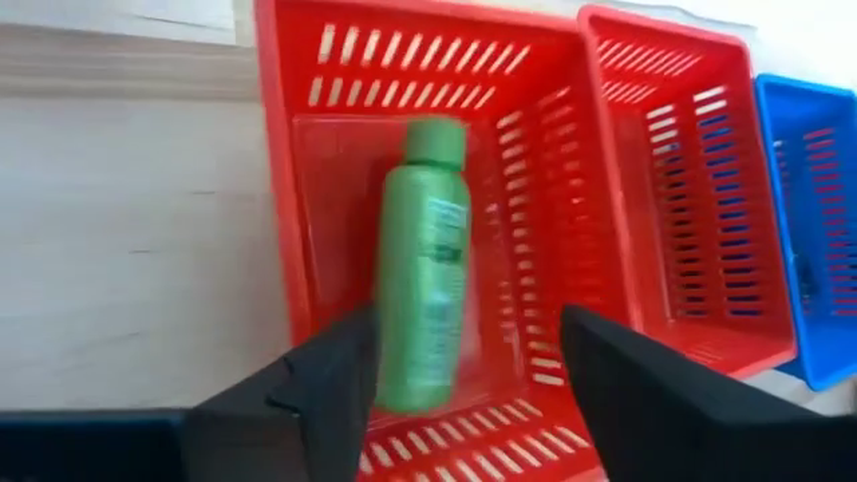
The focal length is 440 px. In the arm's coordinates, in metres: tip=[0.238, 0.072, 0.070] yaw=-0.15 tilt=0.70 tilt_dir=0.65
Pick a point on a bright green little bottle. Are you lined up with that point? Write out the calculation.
Bright green little bottle: pixel (425, 261)
Going straight down, the gripper lands at: (409, 318)
Gap right in the image ≈ 0.004 m
Gap up in the image ≈ 0.018 m
Image right, in the arm's axes = (cos(yaw), sin(yaw)) = (cos(-0.15), sin(-0.15)) = (0.989, -0.149)
Image up, in the arm's axes = (-sin(yaw), cos(yaw)) = (0.149, 0.989)
Move = gap right × image right + gap up × image up = 0.004 × (0.989, -0.149) + 0.018 × (0.149, 0.989) = (0.007, 0.017) m
Goal = tip + move = (0.238, 0.072) + (0.007, 0.017) = (0.245, 0.089) m
Distance to move = √(0.007² + 0.017²) = 0.018 m
Lined up (within 0.02 m)? 0.018 < 0.02, so yes
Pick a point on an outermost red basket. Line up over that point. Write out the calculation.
Outermost red basket: pixel (537, 174)
Going straight down, the gripper lands at: (409, 318)
Gap right in the image ≈ 0.060 m
Gap up in the image ≈ 0.058 m
Image right, in the arm's axes = (cos(yaw), sin(yaw)) = (cos(-0.15), sin(-0.15)) = (0.989, -0.149)
Image up, in the arm's axes = (-sin(yaw), cos(yaw)) = (0.149, 0.989)
Move = gap right × image right + gap up × image up = 0.060 × (0.989, -0.149) + 0.058 × (0.149, 0.989) = (0.068, 0.048) m
Goal = tip + move = (0.238, 0.072) + (0.068, 0.048) = (0.306, 0.120) m
Distance to move = √(0.068² + 0.048²) = 0.083 m
Lined up before the move (within 0.02 m)? 0.083 ≥ 0.02, so no
